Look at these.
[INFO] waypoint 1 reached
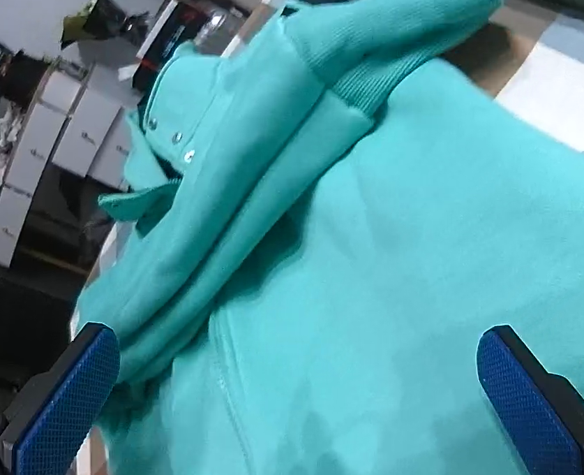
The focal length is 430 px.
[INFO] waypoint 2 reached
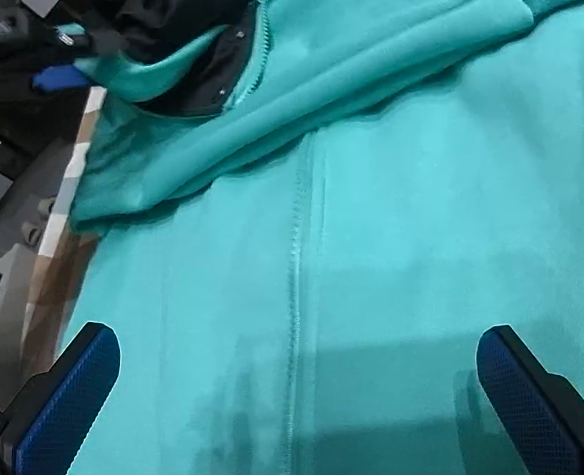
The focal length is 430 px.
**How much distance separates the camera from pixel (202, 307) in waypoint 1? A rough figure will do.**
30 cm

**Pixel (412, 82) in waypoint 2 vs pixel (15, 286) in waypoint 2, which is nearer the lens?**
pixel (412, 82) in waypoint 2

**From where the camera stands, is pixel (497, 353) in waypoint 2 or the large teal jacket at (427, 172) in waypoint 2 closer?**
pixel (497, 353) in waypoint 2

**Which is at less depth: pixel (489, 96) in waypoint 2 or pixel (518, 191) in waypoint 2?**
pixel (518, 191) in waypoint 2

